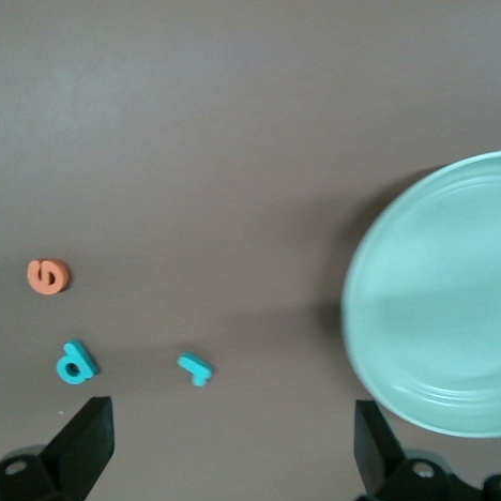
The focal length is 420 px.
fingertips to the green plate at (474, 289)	8.0 inches.
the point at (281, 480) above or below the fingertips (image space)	Below.
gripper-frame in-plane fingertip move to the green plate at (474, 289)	Right: 6.2 inches, up: 0.9 inches.
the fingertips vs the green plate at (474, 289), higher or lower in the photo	Lower.
